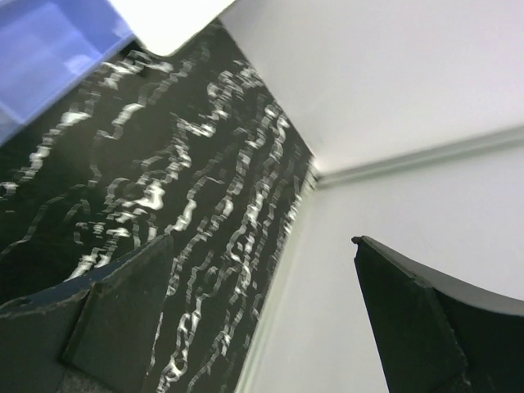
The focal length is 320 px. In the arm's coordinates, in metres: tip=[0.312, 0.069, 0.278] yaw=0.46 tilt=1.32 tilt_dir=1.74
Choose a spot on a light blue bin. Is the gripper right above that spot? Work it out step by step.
Light blue bin: at (53, 40)
Going straight down, the gripper lands at: (60, 275)
Gap right in the picture ~ -0.056 m
Gap up in the picture ~ 0.243 m
Picture right, in the arm's axes = (cos(yaw), sin(yaw)) = (cos(0.46), sin(0.46)) = (0.896, 0.444)
Picture up, in the arm's axes = (-sin(yaw), cos(yaw)) = (-0.444, 0.896)
Move = gap right * picture right + gap up * picture up = -0.056 * (0.896, 0.444) + 0.243 * (-0.444, 0.896) = (-0.158, 0.193) m
New position = tip + move = (0.312, 0.069) + (-0.158, 0.193) = (0.154, 0.262) m
Length of the move = sqrt((-0.158)**2 + 0.193**2) = 0.249 m
Lined up (within 0.02 m)? 0.249 >= 0.02, so no
